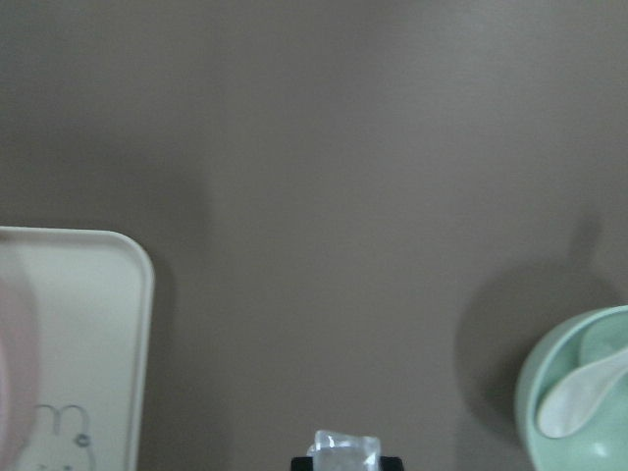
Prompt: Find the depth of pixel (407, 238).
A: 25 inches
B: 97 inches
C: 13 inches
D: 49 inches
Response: C

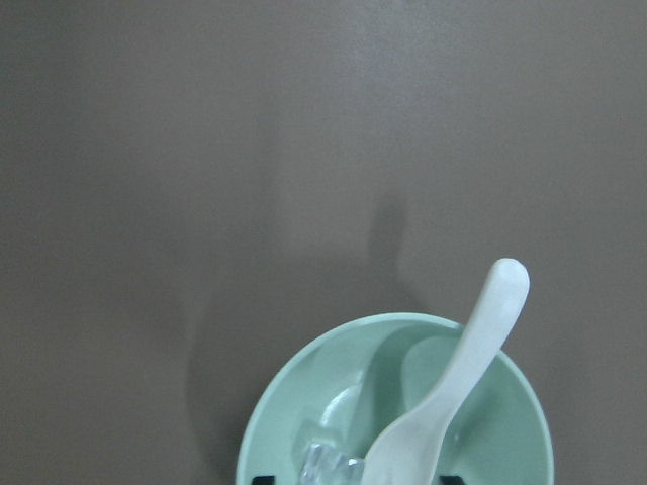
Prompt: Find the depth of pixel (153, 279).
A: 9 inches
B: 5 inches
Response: A

